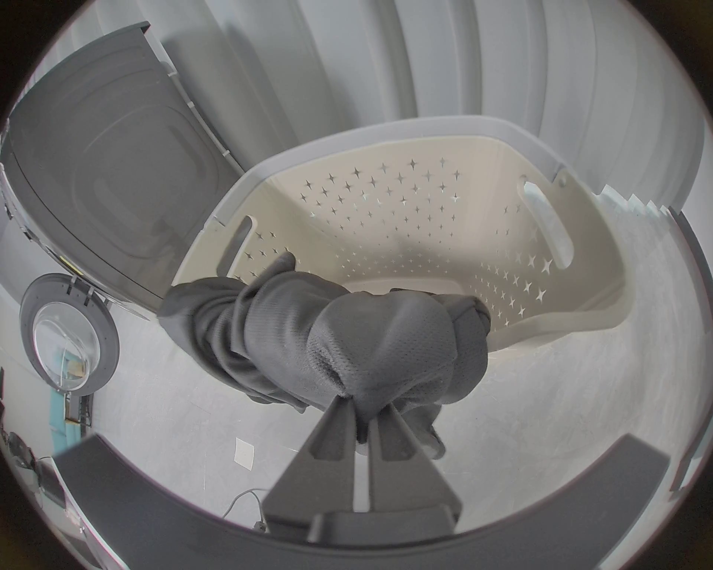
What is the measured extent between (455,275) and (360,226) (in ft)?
0.783

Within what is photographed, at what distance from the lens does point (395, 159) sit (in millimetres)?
233

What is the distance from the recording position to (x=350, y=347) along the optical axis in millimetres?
85

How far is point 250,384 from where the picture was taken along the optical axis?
136 mm

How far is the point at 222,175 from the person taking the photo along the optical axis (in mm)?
367

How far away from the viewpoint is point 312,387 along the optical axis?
102mm

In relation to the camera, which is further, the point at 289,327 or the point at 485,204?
the point at 485,204

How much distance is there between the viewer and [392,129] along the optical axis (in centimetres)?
20.1

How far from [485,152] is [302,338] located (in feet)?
0.930

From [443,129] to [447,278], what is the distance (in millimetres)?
318

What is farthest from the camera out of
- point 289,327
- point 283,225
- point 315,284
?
point 283,225

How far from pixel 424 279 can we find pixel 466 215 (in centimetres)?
20.4

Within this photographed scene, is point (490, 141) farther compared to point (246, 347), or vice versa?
point (490, 141)

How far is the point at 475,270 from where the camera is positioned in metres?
0.335

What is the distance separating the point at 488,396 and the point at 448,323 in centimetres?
36.6

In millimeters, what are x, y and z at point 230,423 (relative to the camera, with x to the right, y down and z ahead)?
(-365, 403, 412)

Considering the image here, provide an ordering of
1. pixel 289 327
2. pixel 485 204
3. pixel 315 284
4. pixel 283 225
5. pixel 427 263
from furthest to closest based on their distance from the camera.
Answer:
pixel 427 263
pixel 283 225
pixel 485 204
pixel 315 284
pixel 289 327

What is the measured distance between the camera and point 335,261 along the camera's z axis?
0.450m

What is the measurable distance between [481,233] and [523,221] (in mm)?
113

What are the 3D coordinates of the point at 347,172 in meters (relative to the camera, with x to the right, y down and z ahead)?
(-0.015, -0.165, 0.262)

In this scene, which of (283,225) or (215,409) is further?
(215,409)

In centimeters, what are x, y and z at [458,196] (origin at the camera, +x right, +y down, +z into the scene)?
(15.3, -13.2, 25.5)

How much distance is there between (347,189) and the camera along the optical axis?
28.7 cm
